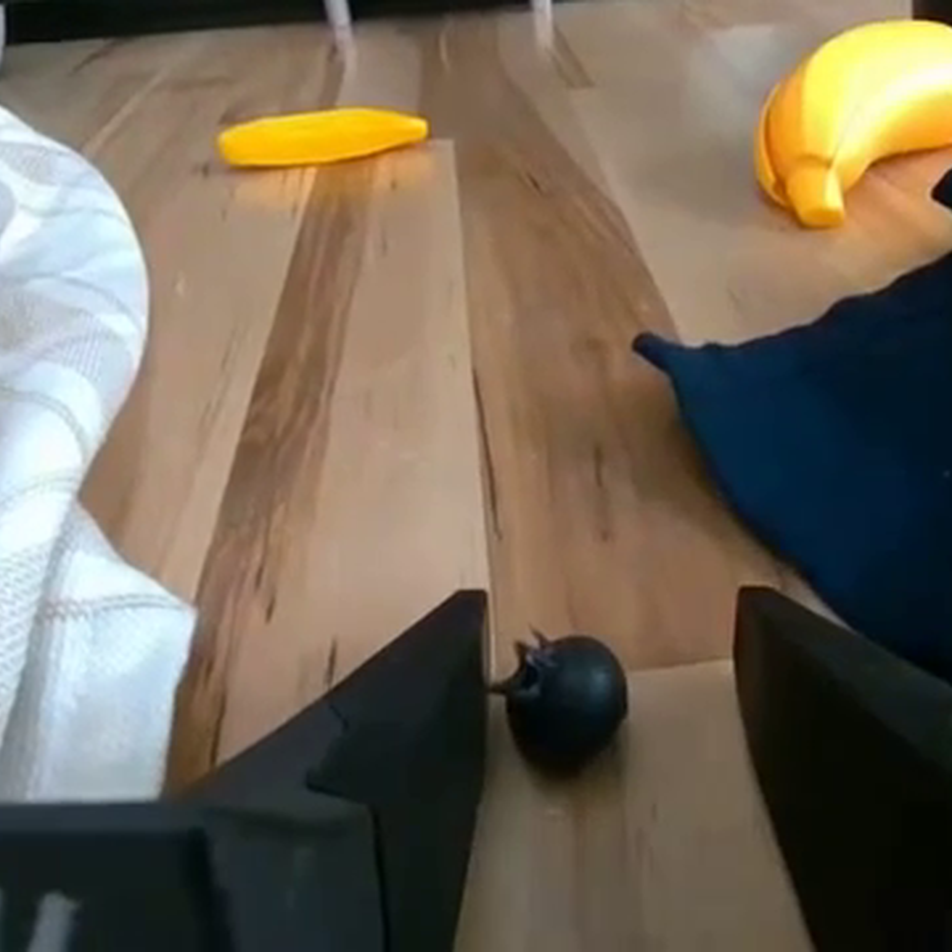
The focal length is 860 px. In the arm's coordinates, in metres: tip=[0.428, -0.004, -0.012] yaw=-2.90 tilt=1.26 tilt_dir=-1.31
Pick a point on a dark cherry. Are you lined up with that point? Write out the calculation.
Dark cherry: pixel (567, 699)
Going straight down, the gripper lands at: (624, 661)
Gap right in the picture ≈ -0.007 m
Gap up in the picture ≈ -0.012 m
Picture right, in the arm's axes = (cos(yaw), sin(yaw)) = (cos(-2.90), sin(-2.90)) = (-0.971, -0.239)
Picture up, in the arm's axes = (-sin(yaw), cos(yaw)) = (0.239, -0.971)
Move = gap right × picture right + gap up × picture up = -0.007 × (-0.971, -0.239) + (-0.012) × (0.239, -0.971) = (0.004, 0.013) m
New position = tip + move = (0.428, -0.004) + (0.004, 0.013) = (0.432, 0.009) m
Length of the move = √(0.004² + 0.013²) = 0.014 m
Lined up (within 0.02 m)? 0.014 < 0.02, so yes
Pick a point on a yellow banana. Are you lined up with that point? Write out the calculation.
Yellow banana: pixel (876, 99)
Going straight down, the gripper lands at: (624, 661)
Gap right in the picture ≈ 0.079 m
Gap up in the picture ≈ 0.165 m
Picture right, in the arm's axes = (cos(yaw), sin(yaw)) = (cos(-2.90), sin(-2.90)) = (-0.971, -0.239)
Picture up, in the arm's axes = (-sin(yaw), cos(yaw)) = (0.239, -0.971)
Move = gap right × picture right + gap up × picture up = 0.079 × (-0.971, -0.239) + 0.165 × (0.239, -0.971) = (-0.037, -0.179) m
New position = tip + move = (0.428, -0.004) + (-0.037, -0.179) = (0.391, -0.183) m
Length of the move = √((-0.037)² + (-0.179)²) = 0.183 m
Lined up (within 0.02 m)? 0.183 ≥ 0.02, so no
